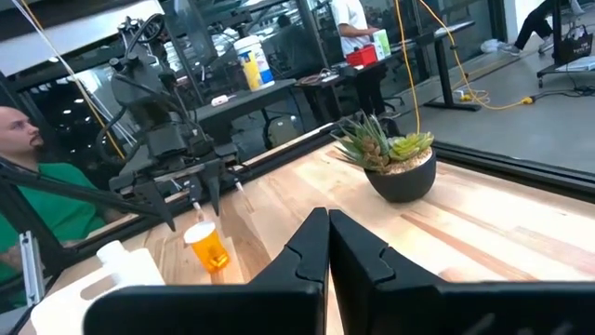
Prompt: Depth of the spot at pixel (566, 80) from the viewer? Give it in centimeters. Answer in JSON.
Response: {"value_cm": 271.6}

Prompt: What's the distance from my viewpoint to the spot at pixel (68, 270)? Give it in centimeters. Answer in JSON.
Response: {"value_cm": 63.7}

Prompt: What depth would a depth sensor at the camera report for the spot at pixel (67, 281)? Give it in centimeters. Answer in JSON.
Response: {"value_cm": 59.1}

